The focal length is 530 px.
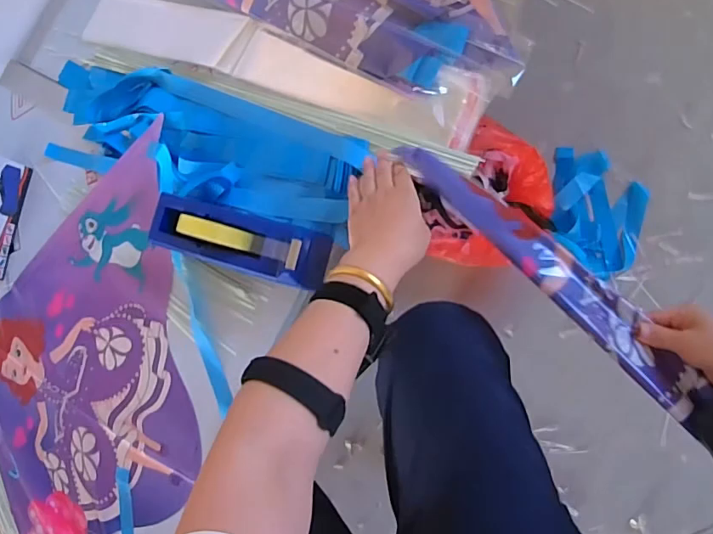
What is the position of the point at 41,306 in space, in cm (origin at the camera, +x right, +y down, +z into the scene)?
(-52.0, 8.5, 76.0)

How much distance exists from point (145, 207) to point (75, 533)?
0.577 metres

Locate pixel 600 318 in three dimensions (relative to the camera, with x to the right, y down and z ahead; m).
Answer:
(0.244, 0.059, 0.486)

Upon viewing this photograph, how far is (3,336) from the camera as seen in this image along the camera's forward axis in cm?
77.8

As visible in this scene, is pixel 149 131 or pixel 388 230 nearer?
pixel 388 230

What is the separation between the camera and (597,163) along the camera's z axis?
1010 mm

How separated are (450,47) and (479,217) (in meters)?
0.240

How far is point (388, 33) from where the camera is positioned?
62.1 centimetres

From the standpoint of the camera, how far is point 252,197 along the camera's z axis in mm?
674

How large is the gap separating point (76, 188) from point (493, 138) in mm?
706

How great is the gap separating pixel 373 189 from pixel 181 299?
12.54 inches

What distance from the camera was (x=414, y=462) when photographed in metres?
0.513

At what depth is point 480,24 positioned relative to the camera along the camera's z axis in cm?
61.2

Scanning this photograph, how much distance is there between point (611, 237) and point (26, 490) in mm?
1227

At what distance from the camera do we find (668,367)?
461mm

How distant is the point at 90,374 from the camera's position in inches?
28.61

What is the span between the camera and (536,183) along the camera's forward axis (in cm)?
91.2

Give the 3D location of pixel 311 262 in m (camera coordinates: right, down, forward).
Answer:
(-0.050, -0.005, 0.583)

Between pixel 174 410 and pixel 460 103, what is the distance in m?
0.557
